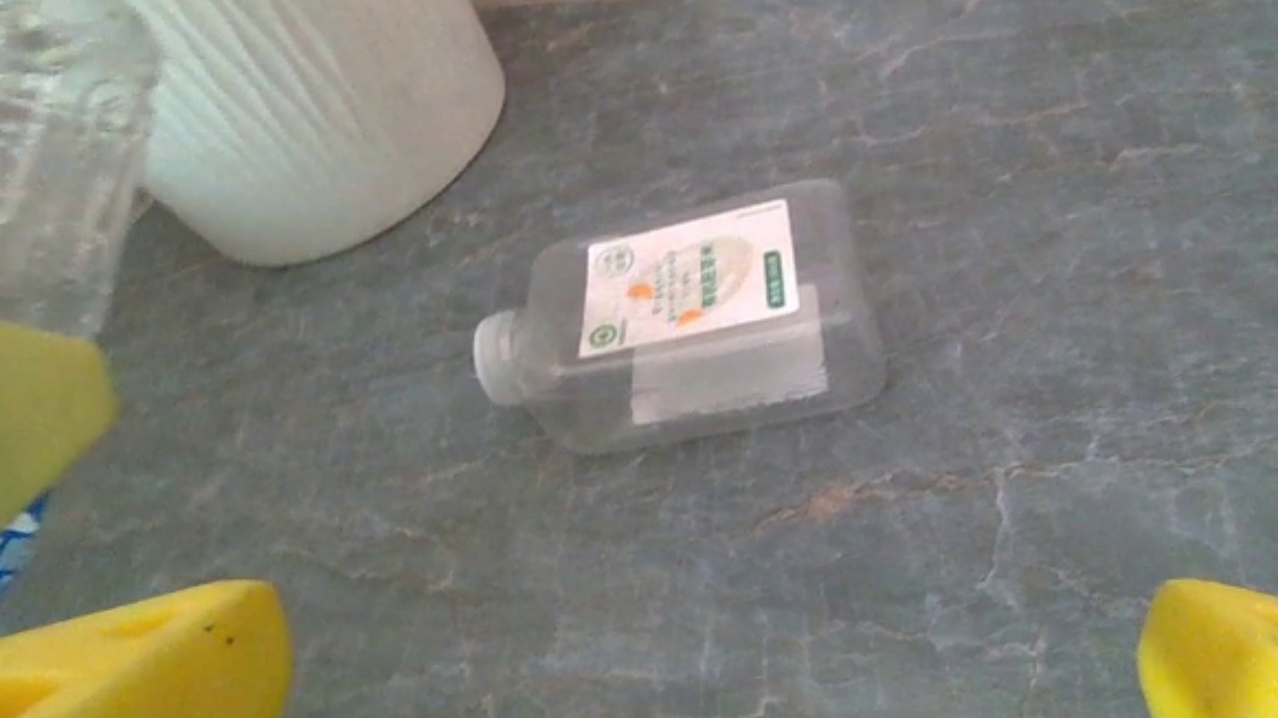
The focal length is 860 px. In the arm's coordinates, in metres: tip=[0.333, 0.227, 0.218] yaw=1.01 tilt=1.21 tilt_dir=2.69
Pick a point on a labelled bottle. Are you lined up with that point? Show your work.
Labelled bottle: pixel (686, 317)
Going straight down, the gripper lands: below the image
Gap right in the image ≈ -0.055 m
Gap up in the image ≈ 0.177 m
Image right, in the arm's axes = (cos(yaw), sin(yaw)) = (cos(1.01), sin(1.01)) = (0.532, 0.847)
Image up, in the arm's axes = (-sin(yaw), cos(yaw)) = (-0.847, 0.532)
Move = gap right · image right + gap up · image up = -0.055 · (0.532, 0.847) + 0.177 · (-0.847, 0.532) = (-0.179, 0.048) m
Goal = tip + move = (0.333, 0.227) + (-0.179, 0.048) = (0.154, 0.275) m
Length of the move = √((-0.179)² + 0.048²) = 0.185 m
Lined up (within 0.02 m)? 0.185 ≥ 0.02, so no
